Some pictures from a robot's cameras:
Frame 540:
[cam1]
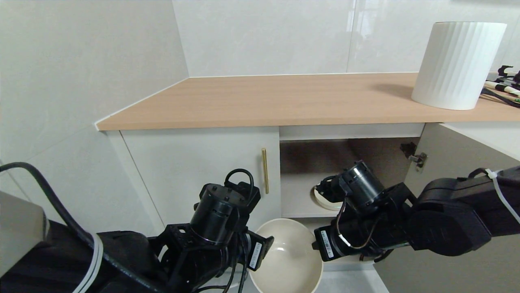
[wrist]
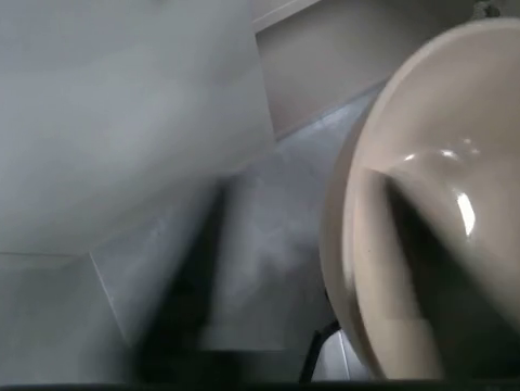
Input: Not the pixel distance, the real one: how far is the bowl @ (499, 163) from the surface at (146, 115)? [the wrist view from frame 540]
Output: That's roughly 31.2 centimeters.
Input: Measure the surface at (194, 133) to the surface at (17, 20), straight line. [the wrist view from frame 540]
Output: Roughly 24.2 centimeters.
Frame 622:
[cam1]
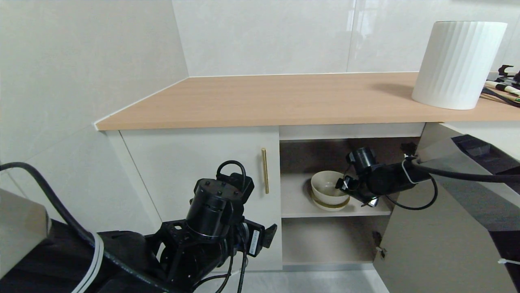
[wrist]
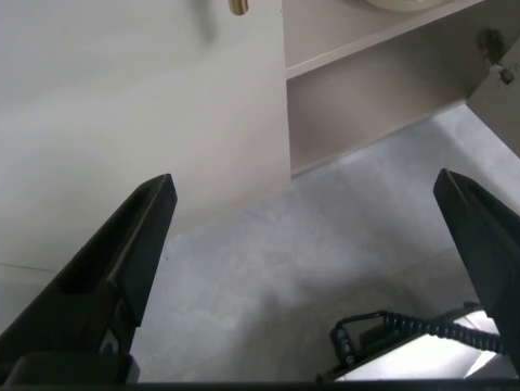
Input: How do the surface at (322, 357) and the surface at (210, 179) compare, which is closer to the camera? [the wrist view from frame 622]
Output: The surface at (210, 179), it seems.
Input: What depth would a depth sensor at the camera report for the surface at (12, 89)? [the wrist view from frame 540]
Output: Roughly 26.1 centimeters from the viewpoint.
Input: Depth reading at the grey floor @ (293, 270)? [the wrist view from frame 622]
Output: Estimated at 71.0 centimeters.
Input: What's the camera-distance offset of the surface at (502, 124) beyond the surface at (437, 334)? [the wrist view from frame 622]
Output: Depth difference is 17.2 centimeters.
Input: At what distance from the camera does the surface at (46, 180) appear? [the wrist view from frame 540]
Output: Around 39.0 centimeters.
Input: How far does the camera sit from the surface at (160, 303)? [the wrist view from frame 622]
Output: 70.7 centimeters.
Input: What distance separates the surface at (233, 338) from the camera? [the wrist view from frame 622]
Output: 68.0 centimeters from the camera.
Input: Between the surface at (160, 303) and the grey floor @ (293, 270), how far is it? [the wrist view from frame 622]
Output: Close to 26.9 centimeters.
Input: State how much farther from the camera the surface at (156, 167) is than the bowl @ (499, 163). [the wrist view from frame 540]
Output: 32.0 centimeters behind.
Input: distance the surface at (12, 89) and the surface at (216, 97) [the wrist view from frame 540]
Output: Best guess: 18.9 centimeters.
